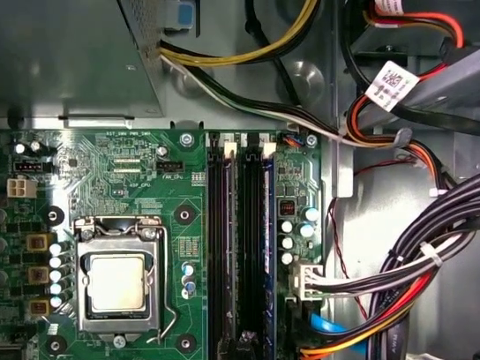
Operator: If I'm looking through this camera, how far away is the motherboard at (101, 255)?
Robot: The depth is 19.6 cm.
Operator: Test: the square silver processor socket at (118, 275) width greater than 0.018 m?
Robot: yes
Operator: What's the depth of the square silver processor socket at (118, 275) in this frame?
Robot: Estimated at 19.6 cm.
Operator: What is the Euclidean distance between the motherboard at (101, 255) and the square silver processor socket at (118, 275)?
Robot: About 1.5 cm apart.
